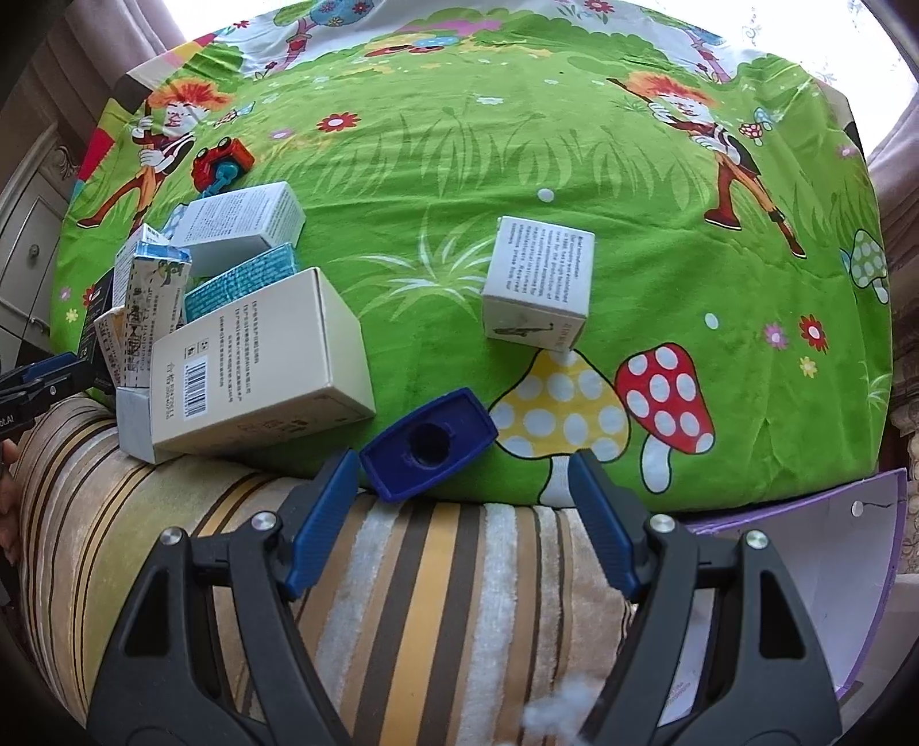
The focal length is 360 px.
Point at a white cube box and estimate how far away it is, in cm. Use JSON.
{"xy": [537, 283], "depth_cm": 12.7}
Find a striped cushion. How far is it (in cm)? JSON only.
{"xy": [441, 617], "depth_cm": 8.5}
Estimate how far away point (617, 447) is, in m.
0.145
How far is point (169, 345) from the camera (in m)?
0.117
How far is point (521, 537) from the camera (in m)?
0.116
